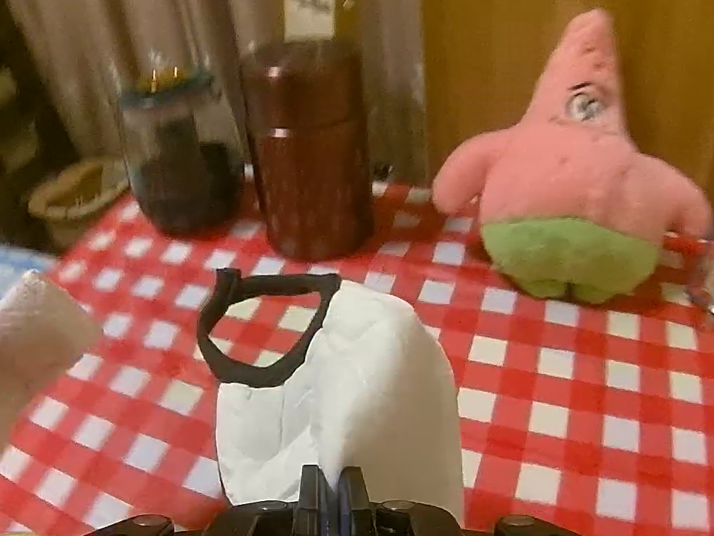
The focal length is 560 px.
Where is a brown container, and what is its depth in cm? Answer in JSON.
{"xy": [303, 89], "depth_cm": 41.4}
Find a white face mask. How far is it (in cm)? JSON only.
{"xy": [361, 391], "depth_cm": 15.5}
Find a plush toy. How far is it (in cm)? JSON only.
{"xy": [576, 210], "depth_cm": 37.4}
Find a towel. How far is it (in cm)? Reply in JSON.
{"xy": [35, 334], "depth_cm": 24.4}
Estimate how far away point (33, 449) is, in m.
0.392
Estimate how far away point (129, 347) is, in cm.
46.3
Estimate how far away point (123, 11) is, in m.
1.473
